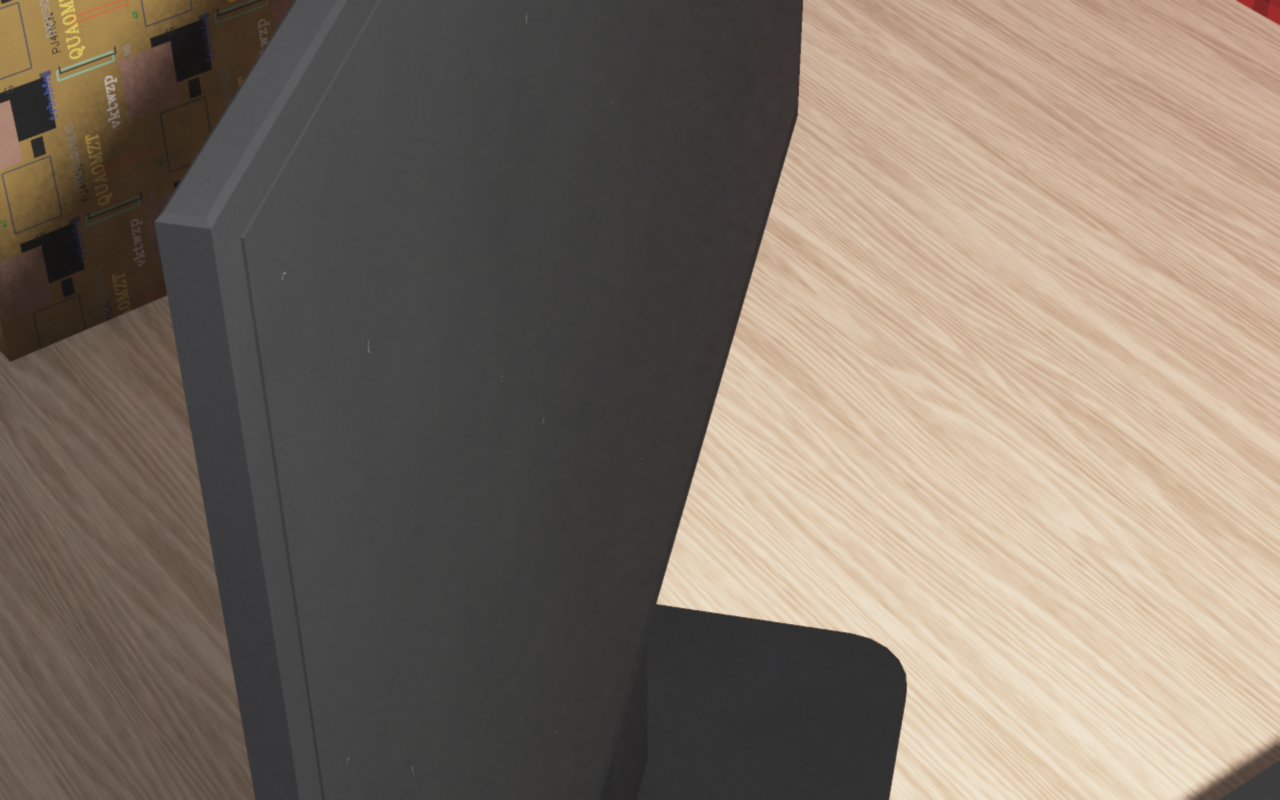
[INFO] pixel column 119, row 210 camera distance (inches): 41.3
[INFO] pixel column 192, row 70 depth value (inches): 40.7
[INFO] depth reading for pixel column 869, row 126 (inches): 47.3
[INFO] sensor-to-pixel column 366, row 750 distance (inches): 16.6
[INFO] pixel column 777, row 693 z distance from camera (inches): 34.9
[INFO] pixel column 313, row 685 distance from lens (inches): 15.1
